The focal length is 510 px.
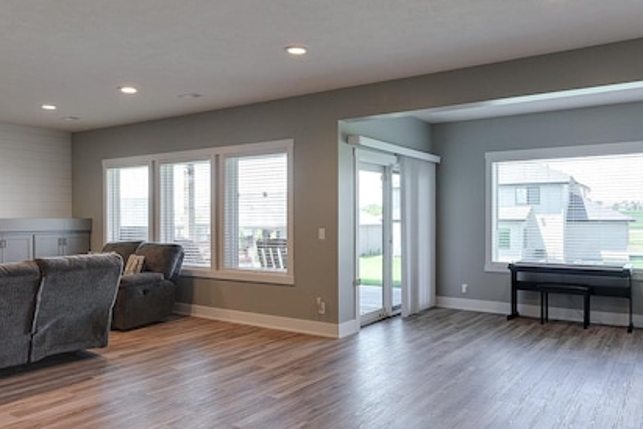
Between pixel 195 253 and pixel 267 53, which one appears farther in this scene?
pixel 195 253

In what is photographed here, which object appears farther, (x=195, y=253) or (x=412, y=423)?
(x=195, y=253)

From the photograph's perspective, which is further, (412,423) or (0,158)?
(0,158)

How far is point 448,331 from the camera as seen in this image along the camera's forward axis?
567 centimetres

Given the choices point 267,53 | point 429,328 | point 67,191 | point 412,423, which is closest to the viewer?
point 412,423

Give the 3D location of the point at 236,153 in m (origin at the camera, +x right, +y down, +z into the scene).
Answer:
(-1.03, -0.75, 6.32)

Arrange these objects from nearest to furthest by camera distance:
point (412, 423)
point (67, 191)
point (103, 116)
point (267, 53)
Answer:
point (412, 423), point (267, 53), point (103, 116), point (67, 191)

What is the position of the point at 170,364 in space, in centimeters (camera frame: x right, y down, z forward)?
(-131, 132, 457)

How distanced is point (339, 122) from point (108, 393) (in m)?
3.27

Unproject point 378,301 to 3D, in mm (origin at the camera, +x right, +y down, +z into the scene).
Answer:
(739, 1116, 6430)

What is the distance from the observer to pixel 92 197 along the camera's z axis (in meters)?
8.08

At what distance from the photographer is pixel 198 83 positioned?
518cm

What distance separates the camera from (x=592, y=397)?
11.6 feet

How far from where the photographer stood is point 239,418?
3.32m

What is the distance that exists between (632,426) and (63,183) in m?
8.20

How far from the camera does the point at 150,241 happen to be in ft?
24.0

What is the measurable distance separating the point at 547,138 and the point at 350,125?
8.85ft

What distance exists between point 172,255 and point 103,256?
1.95m

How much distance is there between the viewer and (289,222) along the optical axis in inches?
231

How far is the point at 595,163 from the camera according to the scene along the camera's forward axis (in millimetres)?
6038

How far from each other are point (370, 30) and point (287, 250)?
2997 millimetres

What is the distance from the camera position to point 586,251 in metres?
6.11

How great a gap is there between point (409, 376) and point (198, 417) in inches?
66.3
